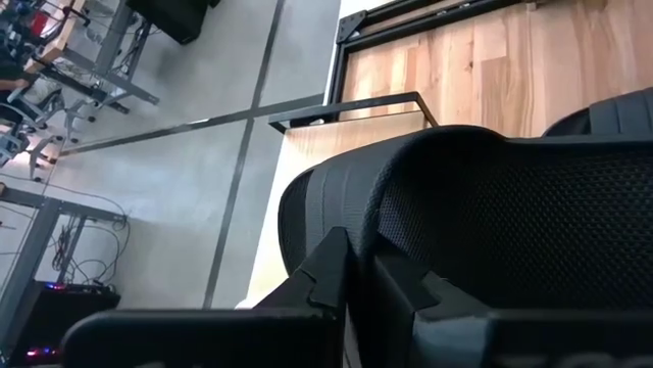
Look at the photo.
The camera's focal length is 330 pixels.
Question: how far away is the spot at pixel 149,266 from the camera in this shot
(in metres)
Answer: 2.35 m.

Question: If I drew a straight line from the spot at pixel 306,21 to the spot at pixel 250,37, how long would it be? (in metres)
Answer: 0.59 m.

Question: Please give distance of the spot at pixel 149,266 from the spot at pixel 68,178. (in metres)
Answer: 2.34 m.

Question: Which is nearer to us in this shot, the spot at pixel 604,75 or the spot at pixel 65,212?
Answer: The spot at pixel 604,75.

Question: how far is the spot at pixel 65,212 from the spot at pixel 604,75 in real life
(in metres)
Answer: 3.09 m.

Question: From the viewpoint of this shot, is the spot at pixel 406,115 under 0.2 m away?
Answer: No.

